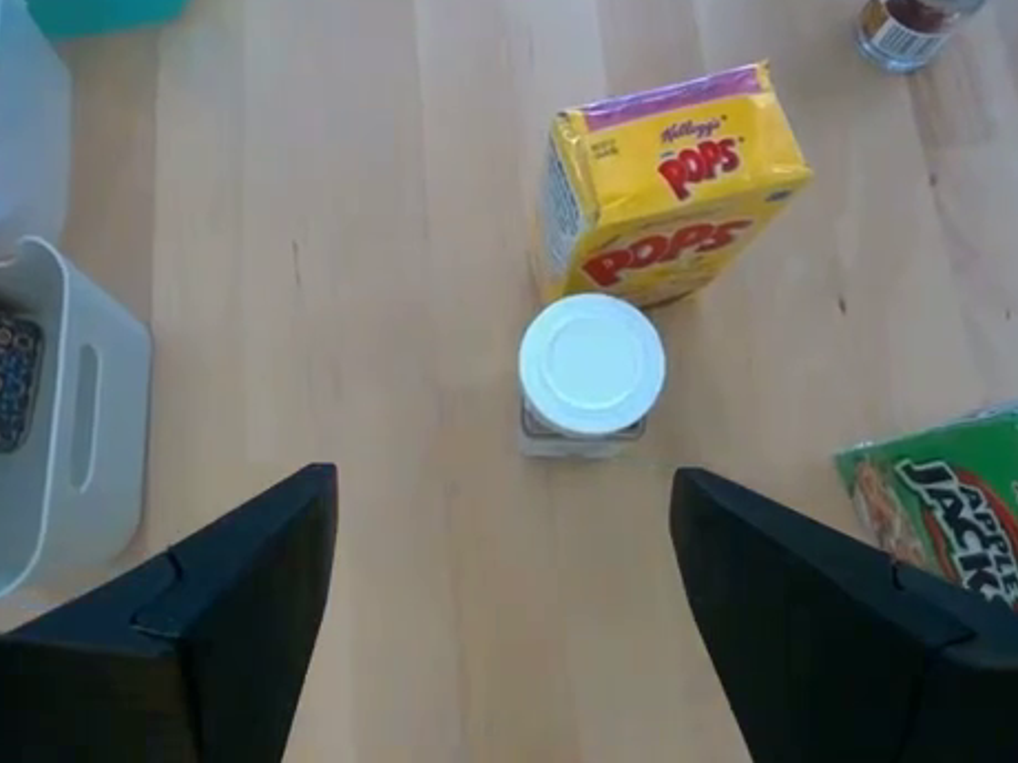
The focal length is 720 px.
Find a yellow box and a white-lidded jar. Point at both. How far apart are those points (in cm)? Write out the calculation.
Yellow box: pixel (678, 166), depth ≈ 21.2 cm
White-lidded jar: pixel (594, 350), depth ≈ 22.1 cm
Offset in the image plane ≈ 5.9 cm
Depth offset = 22.1 − 21.2 = 0.9 cm
Straight-line distance = √(offset in the image plane² + depth offset²) = √(5.9² + 0.9²) = 6.0 cm
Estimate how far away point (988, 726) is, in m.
0.052
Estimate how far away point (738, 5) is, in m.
0.358
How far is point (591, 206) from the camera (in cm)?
21.6
